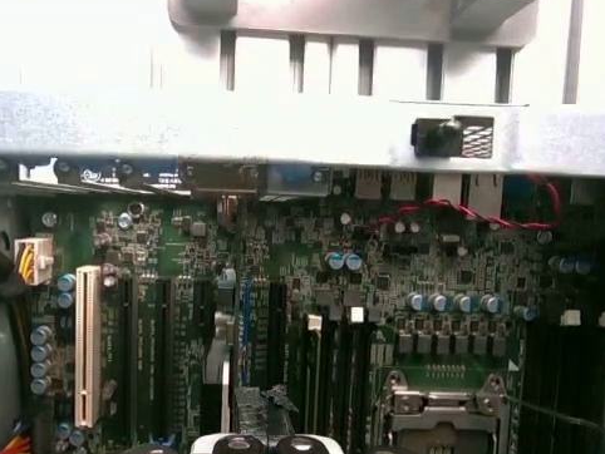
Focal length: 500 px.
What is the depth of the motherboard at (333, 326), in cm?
27.8
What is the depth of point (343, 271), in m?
0.270
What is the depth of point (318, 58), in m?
0.282
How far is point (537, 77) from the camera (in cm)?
28.3
